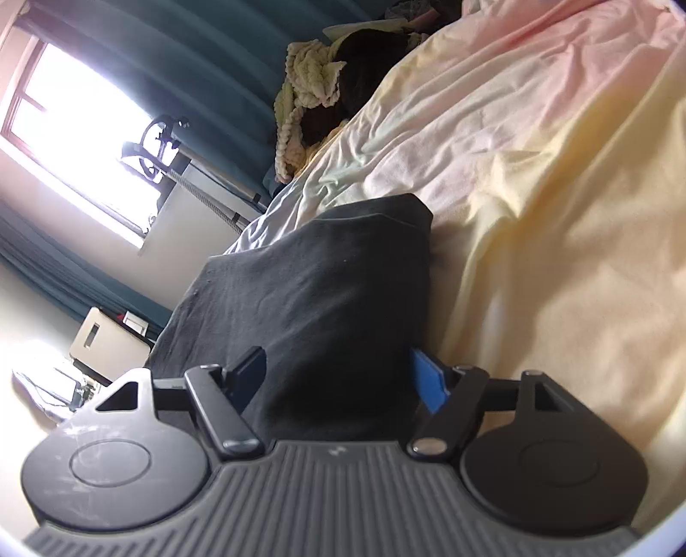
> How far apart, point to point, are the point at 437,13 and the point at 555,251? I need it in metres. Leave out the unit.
1.21
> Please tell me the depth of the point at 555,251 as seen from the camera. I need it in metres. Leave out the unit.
0.14
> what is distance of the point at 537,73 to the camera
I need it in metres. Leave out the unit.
0.21
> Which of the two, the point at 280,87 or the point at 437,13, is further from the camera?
point at 280,87
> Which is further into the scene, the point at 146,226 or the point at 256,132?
point at 146,226
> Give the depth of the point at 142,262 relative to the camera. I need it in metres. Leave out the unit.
1.63
